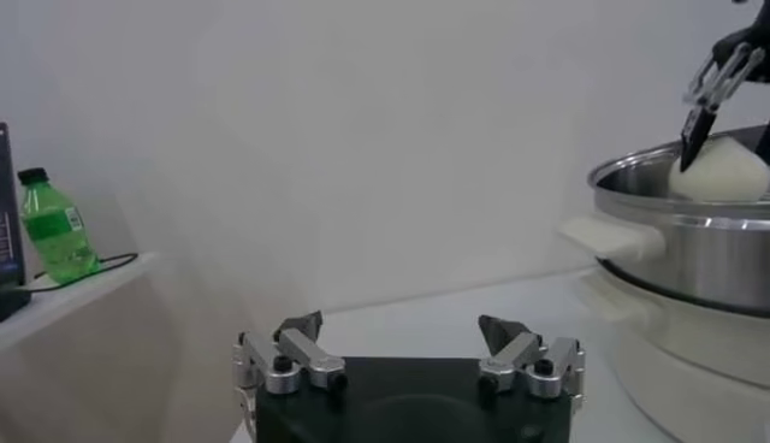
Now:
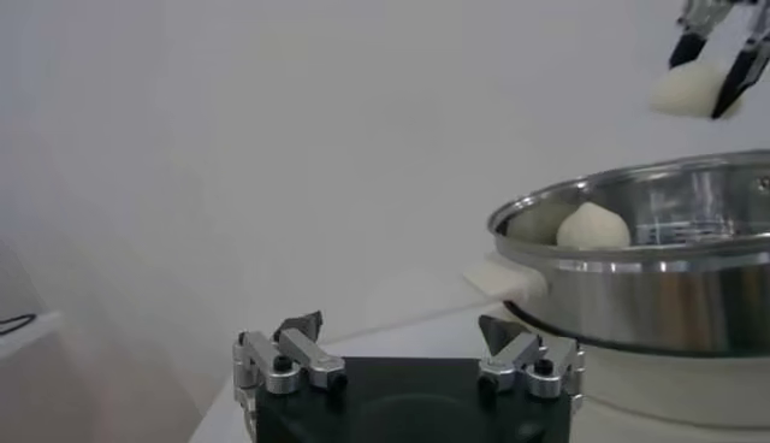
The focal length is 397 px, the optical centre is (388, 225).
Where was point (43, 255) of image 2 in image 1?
[142, 201]
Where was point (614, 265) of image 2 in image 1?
[745, 221]
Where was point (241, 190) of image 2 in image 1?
[320, 146]
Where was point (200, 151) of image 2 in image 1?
[283, 105]
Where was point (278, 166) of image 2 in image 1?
[357, 123]
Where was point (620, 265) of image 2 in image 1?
[753, 221]
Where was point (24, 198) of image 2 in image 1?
[128, 147]
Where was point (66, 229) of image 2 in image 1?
[162, 177]
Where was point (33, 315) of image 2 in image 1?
[135, 254]
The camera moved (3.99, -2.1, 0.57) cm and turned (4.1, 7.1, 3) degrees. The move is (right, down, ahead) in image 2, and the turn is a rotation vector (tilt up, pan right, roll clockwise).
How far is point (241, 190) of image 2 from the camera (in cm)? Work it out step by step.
Same point in image 1: (320, 146)
Lens distortion: small
With the camera's turn undone = (320, 146) rotated by (-4.1, -7.1, -3) degrees = (266, 178)
Parallax in x = 266 - 241 = 25 px
Pixels from centre = 266 - 388 = -122 px
Depth = (focal length · move right - pixels from centre · move ahead) / parallax = (397 · 3.99 - (-122) · 0.57) / 25 = (1584.03 - (-69.54)) / 25 = 1653.57 / 25 = 66.1 cm
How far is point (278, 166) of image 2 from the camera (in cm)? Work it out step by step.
Same point in image 1: (357, 123)
Lens distortion: small
With the camera's turn undone = (357, 123) rotated by (-4.1, -7.1, -3) degrees = (303, 154)
Parallax in x = 303 - 278 = 25 px
Pixels from centre = 303 - 388 = -85 px
Depth = (focal length · move right - pixels from centre · move ahead) / parallax = (397 · 3.99 - (-85) · 0.57) / 25 = (1584.03 - (-48.45)) / 25 = 1632.48 / 25 = 65.3 cm
